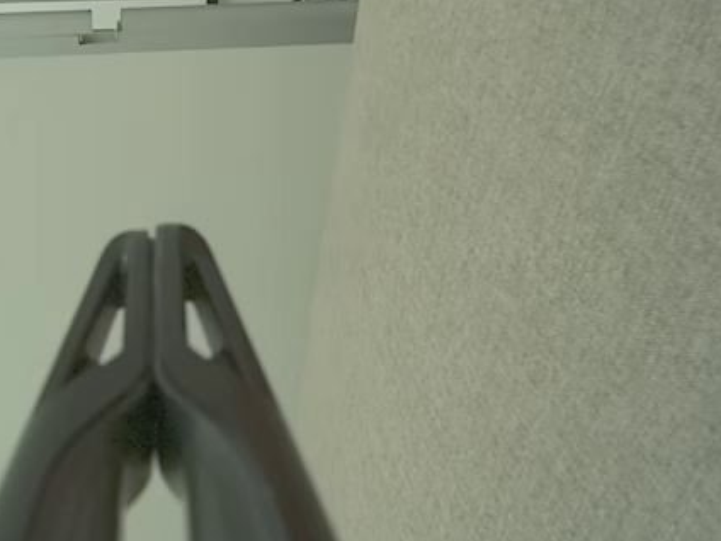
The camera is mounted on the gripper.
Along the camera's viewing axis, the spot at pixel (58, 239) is 0.784 m out.
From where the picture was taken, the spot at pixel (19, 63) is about 0.667 m away.
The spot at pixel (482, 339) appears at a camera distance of 0.289 m.
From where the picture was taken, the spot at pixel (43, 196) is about 0.751 m away.
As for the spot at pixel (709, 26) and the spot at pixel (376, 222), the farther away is the spot at pixel (376, 222).
